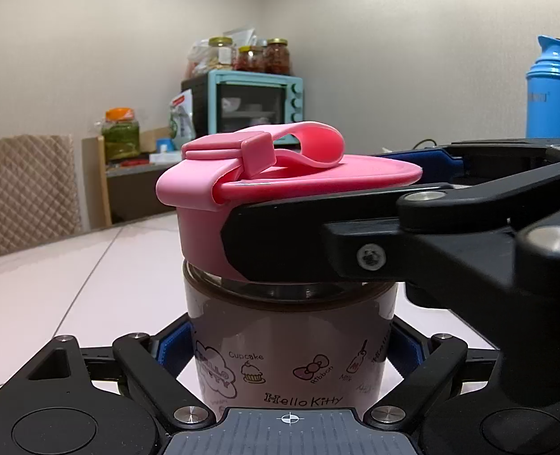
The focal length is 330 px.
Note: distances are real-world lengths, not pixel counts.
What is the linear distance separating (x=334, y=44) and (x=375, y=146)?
45.6cm

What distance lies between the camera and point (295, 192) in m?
0.08

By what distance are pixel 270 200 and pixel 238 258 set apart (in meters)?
0.02

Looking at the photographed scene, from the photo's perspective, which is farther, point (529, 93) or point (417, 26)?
point (417, 26)

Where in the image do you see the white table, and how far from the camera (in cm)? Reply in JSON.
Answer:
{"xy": [65, 291], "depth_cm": 30.6}

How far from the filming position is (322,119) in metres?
1.31

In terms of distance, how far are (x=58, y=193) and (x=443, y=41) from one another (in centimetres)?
134.9

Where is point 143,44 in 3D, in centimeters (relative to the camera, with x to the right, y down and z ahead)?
(-55.0, -73.9, 112.1)

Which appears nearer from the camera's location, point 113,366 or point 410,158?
point 113,366

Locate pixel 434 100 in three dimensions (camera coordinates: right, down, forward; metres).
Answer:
(0.493, -0.412, 0.945)

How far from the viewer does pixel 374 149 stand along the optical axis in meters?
1.16

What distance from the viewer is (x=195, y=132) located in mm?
1150

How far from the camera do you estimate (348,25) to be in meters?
1.11

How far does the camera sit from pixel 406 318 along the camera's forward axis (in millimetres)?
270

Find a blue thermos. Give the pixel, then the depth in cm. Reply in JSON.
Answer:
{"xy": [557, 94], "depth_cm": 33.6}

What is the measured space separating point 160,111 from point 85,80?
1.131 feet

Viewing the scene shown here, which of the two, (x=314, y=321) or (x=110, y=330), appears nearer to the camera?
(x=314, y=321)

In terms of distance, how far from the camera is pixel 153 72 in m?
1.18

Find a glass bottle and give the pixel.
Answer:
(288, 335)

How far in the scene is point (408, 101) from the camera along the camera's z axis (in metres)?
1.02
